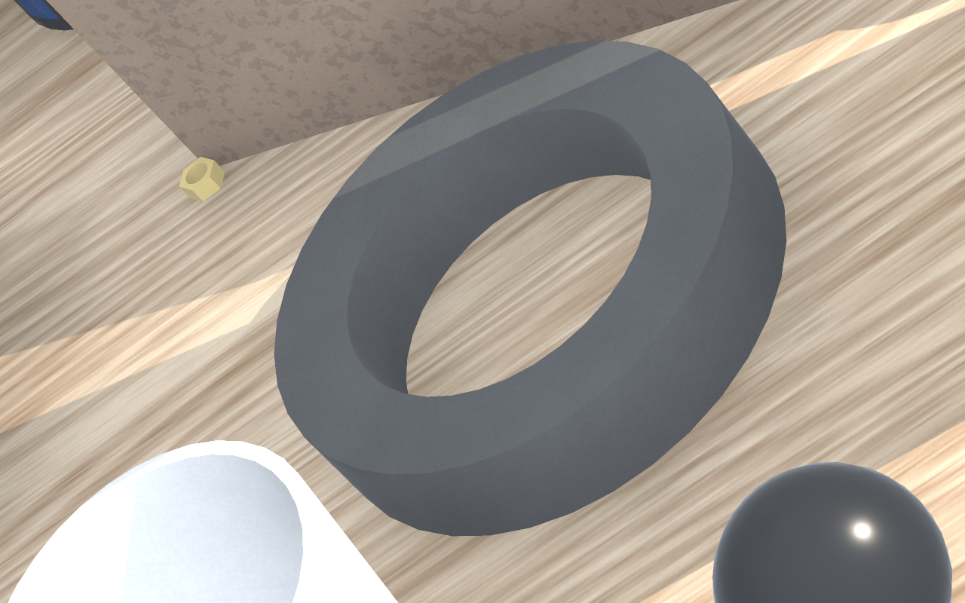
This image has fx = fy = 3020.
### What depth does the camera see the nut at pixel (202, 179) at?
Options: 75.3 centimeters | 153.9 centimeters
75.3 centimeters

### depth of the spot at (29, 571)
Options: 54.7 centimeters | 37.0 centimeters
54.7 centimeters

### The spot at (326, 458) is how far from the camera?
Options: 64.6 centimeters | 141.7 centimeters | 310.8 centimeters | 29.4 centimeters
64.6 centimeters

